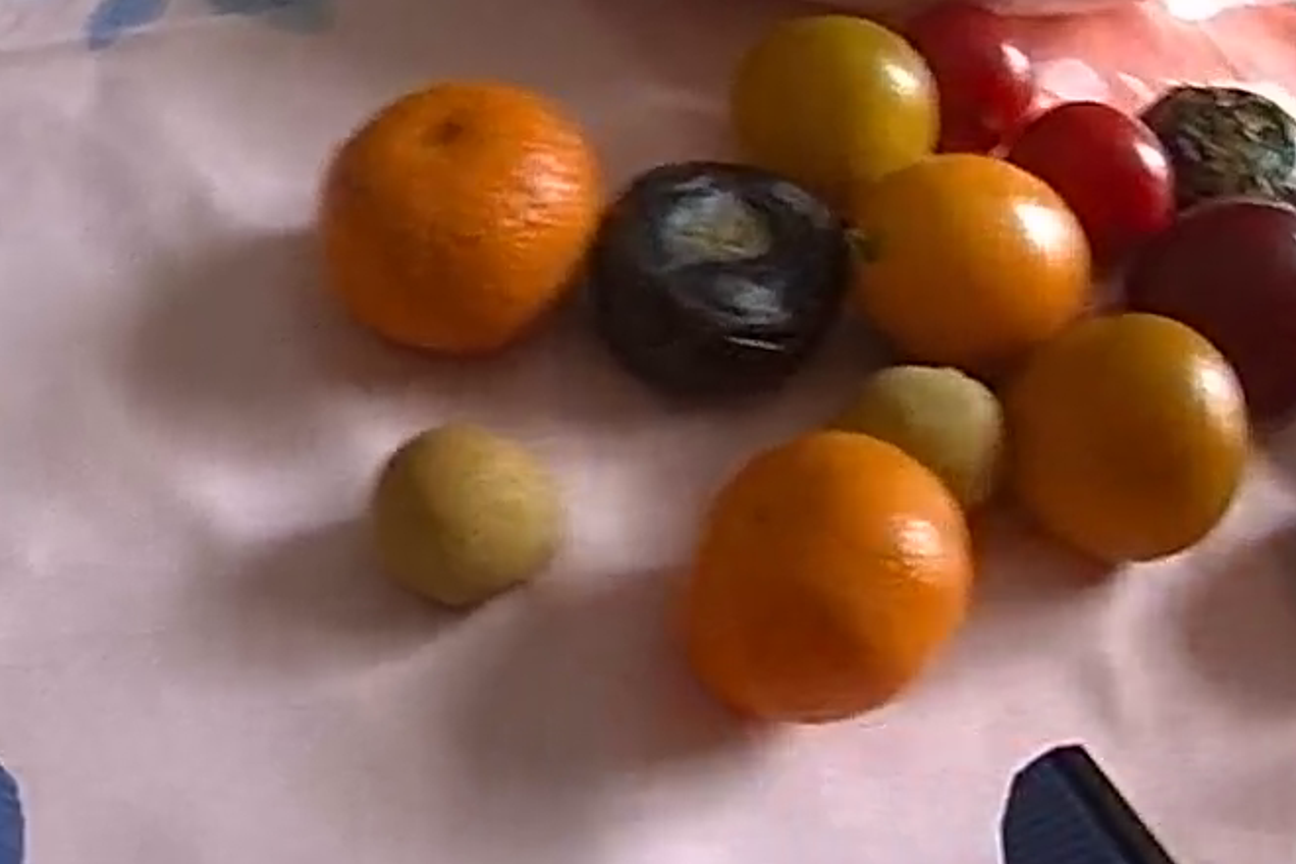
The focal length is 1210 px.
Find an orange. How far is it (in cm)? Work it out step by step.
Pixel: (458, 213)
Edges: (413, 345), (500, 85)
Span in the image = √((500 − 413)² + (345 − 85)²) = 274 px
Actual span ≈ 4.3 cm
Depth = focal length × actual span / span in the image = 1210 × 4.3 / 274 = 19.0 cm
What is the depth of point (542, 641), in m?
0.164
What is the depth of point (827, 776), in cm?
14.9
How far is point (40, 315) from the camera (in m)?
0.203
